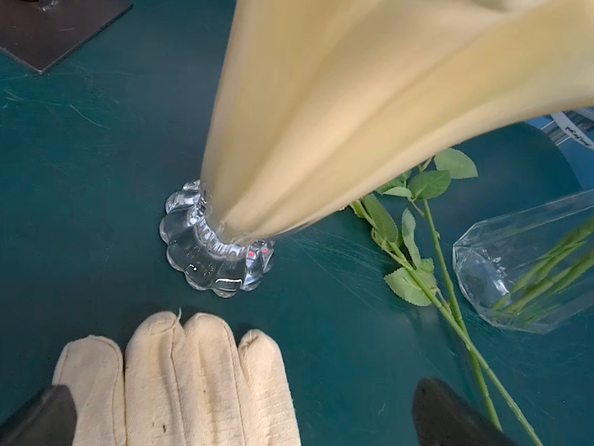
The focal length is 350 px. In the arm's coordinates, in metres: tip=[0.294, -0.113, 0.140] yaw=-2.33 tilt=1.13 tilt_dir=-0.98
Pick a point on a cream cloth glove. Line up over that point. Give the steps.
Cream cloth glove: pixel (201, 413)
Spot straight below the gripper: (154, 414)
Offset right in the picture ≈ 0.025 m
Offset up in the picture ≈ 0.001 m
Picture right, in the arm's axes = (cos(yaw), sin(yaw)) = (cos(-2.33), sin(-2.33)) = (-0.688, -0.725)
Picture up, in the arm's axes = (-sin(yaw), cos(yaw)) = (0.725, -0.688)
Move = offset right * picture right + offset up * picture up = 0.025 * (-0.688, -0.725) + 0.001 * (0.725, -0.688) = (-0.016, -0.019) m
Target = tip + move = (0.294, -0.113) + (-0.016, -0.019) = (0.278, -0.132) m
Distance to move = sqrt((-0.016)^2 + (-0.019)^2) = 0.025 m
Lined up to begin with (within 0.02 m)? 0.025 >= 0.02, so no
